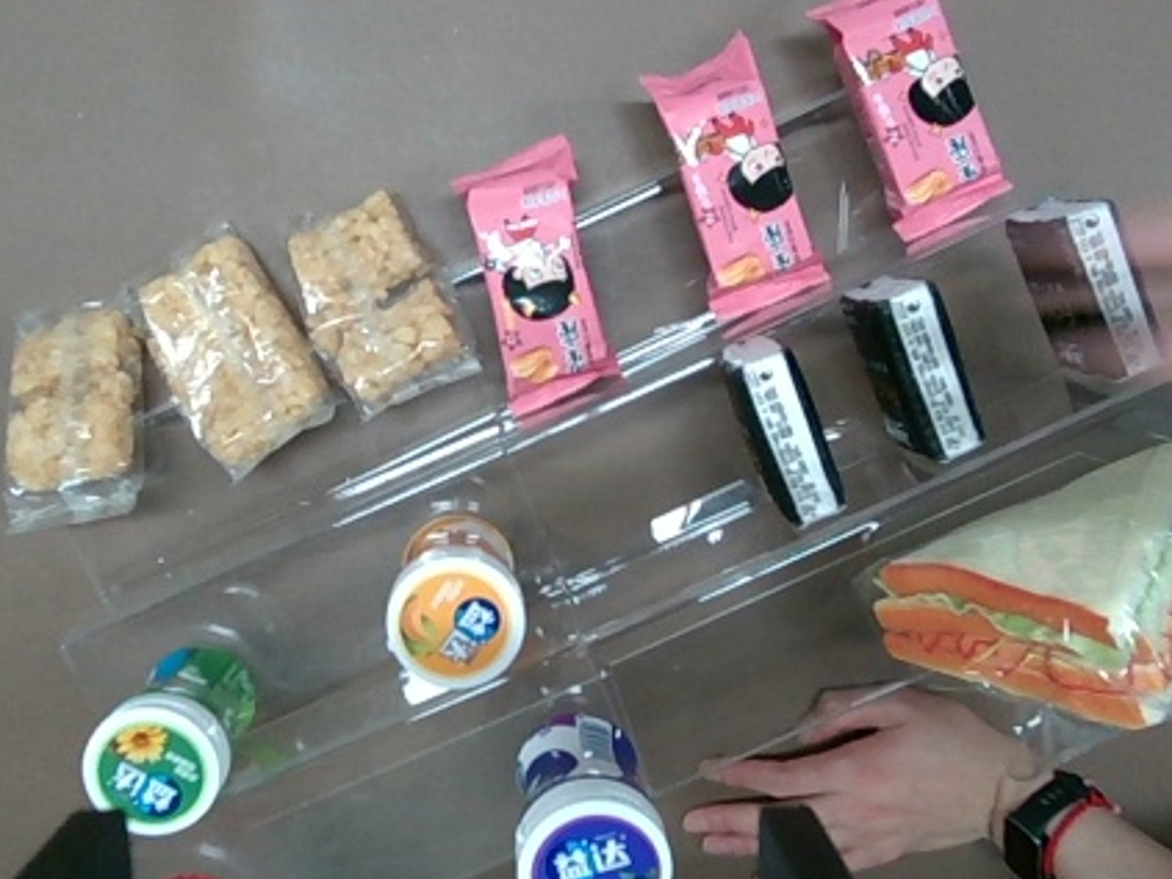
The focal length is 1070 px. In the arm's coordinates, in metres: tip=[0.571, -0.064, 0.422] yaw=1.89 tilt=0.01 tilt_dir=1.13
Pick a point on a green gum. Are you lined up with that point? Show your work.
Green gum: at (159, 763)
Going straight down, the gripper lands at: (499, 442)
Gap right in the image ≈ -0.136 m
Gap up in the image ≈ -0.107 m
Image right, in the arm's axes = (cos(yaw), sin(yaw)) = (cos(1.89), sin(1.89)) = (-0.314, 0.949)
Image up, in the arm's axes = (-sin(yaw), cos(yaw)) = (-0.949, -0.314)
Move = gap right × image right + gap up × image up = -0.136 × (-0.314, 0.949) + (-0.107) × (-0.949, -0.314) = (0.144, -0.095) m
New position = tip + move = (0.571, -0.064) + (0.144, -0.095) = (0.715, -0.159) m
Length of the move = √(0.144² + (-0.095)²) = 0.173 m
Lined up (within 0.02 m)? 0.173 ≥ 0.02, so no
